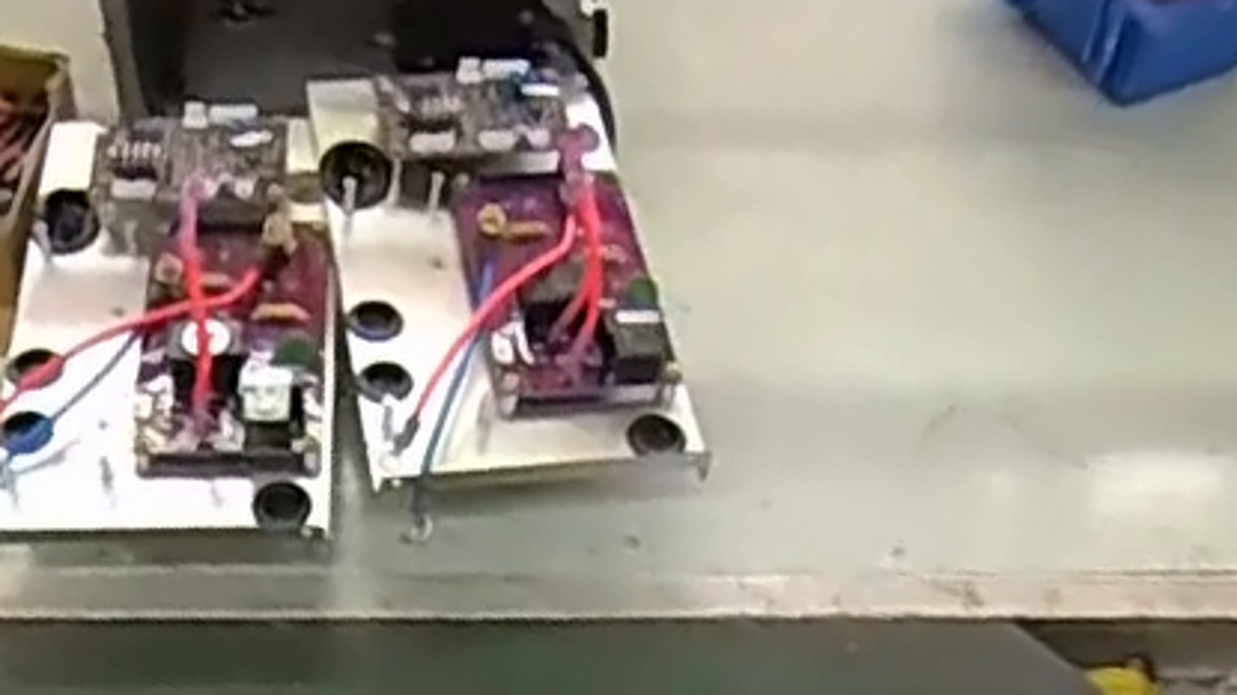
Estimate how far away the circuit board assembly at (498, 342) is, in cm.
81.0
